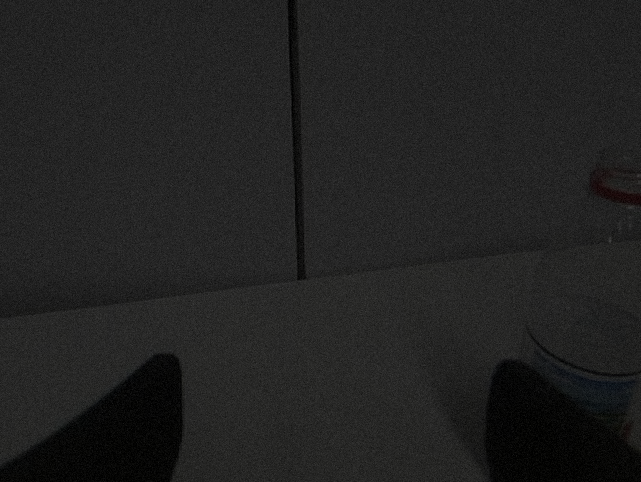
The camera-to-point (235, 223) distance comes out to fifty-four centimetres.
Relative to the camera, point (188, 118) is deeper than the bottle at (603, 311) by twenty-two centimetres.
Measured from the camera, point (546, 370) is twenty-eight centimetres away.
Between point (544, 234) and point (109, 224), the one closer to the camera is point (109, 224).
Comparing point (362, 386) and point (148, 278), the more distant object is point (148, 278).
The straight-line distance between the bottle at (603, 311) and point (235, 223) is thirty-five centimetres.
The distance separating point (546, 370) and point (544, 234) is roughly thirty-eight centimetres.
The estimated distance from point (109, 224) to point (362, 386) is twenty-seven centimetres.
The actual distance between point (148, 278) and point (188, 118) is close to seventeen centimetres.
